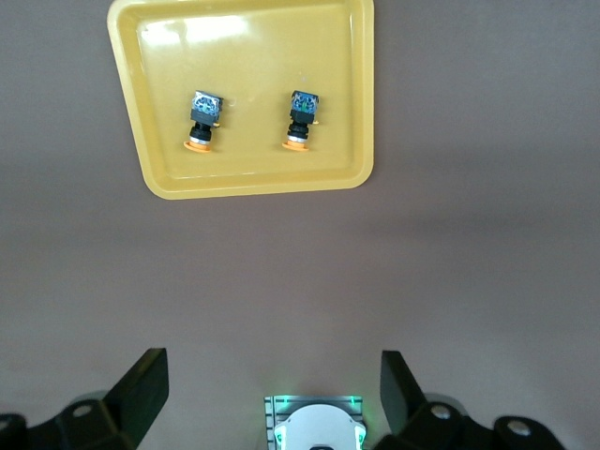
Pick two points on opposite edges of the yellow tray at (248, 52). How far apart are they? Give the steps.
Physical size ≈ 33.3 cm
Edges: (126, 99), (372, 99)
Apparent size = 372 − 126 = 246 px
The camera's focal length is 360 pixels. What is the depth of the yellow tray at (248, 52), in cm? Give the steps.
Distance from the camera = focal length × physical size ÷ apparent size = 360 × 33.3 ÷ 246 = 48.7 cm
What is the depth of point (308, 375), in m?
0.707
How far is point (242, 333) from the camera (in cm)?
66.9
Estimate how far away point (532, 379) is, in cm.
70.4
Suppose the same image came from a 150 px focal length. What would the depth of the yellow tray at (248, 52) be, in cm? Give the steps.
Distance from the camera = focal length × physical size ÷ apparent size = 150 × 33.3 ÷ 246 = 20.3 cm
